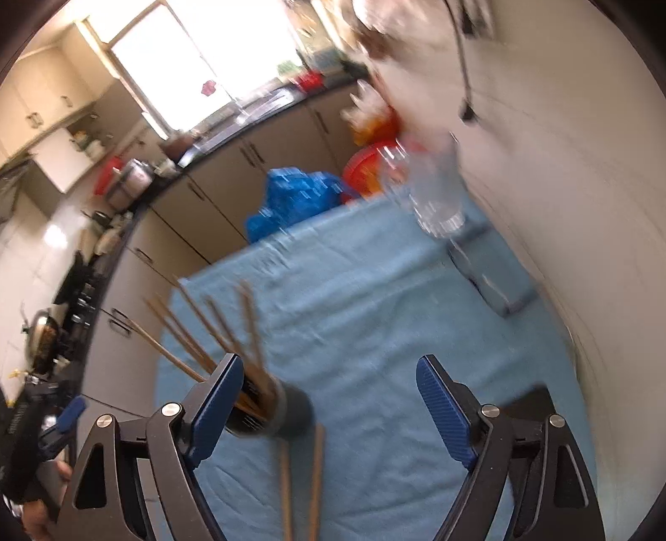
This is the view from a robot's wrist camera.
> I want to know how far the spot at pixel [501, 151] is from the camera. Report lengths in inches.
The camera sees the spot at pixel [501, 151] at a depth of 15.9 in.
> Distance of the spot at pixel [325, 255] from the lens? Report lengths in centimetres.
The camera is separated from the spot at pixel [325, 255] by 45.0 cm.
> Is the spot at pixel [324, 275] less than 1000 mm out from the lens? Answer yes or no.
Yes
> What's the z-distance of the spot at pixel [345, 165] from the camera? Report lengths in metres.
The range from the camera to the spot at pixel [345, 165] is 1.351 m.
